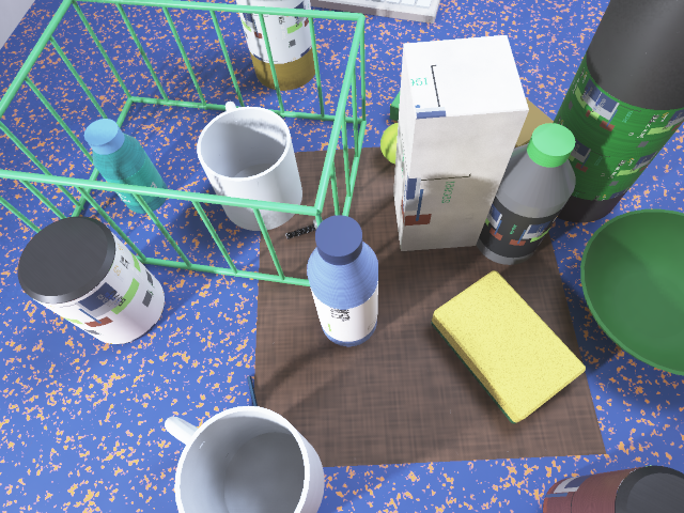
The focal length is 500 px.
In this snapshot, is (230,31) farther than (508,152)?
Yes

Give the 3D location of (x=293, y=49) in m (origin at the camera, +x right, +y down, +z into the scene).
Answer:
(-0.053, -0.224, 0.541)

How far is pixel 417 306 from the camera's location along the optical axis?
45.8 centimetres

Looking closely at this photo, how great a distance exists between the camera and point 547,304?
0.452 metres

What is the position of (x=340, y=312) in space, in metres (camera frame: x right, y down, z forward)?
(-0.001, 0.041, 0.367)

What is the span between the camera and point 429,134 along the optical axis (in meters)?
0.333

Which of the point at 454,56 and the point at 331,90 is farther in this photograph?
the point at 331,90

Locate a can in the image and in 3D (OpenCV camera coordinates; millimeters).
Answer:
(91, 280), at (-183, 18, 365)

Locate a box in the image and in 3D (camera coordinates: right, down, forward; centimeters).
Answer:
(453,138), at (7.6, -8.0, 33.8)

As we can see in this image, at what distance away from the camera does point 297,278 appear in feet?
1.545

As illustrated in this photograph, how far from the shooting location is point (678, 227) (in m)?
0.444

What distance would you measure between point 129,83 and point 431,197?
421mm

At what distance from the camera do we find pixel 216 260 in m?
0.491

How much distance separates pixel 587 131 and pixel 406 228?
0.162m

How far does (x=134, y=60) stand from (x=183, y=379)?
0.417 meters

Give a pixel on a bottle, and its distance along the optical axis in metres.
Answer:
(123,162), 0.455 metres

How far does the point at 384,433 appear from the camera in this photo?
1.346 feet

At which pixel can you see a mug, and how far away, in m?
[246, 465], 0.401 m

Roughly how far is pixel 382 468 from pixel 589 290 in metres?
0.232

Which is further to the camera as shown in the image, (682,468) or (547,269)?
(547,269)

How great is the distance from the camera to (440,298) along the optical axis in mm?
460
